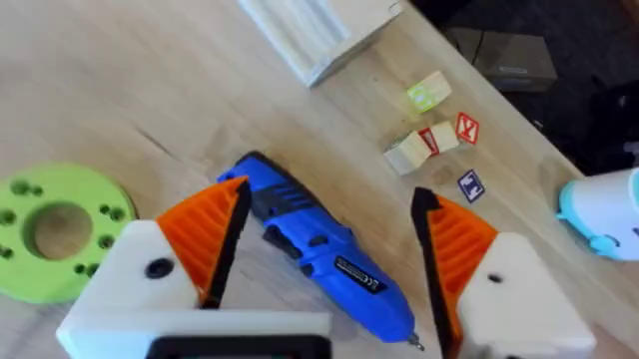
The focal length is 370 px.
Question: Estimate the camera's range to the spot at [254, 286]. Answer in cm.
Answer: roughly 30 cm

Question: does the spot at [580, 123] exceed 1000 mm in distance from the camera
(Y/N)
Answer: Y

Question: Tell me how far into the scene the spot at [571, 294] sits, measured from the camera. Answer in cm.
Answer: roughly 45 cm

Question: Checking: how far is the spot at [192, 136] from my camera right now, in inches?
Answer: roughly 12 in

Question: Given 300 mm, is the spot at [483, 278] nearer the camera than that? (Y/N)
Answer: Y

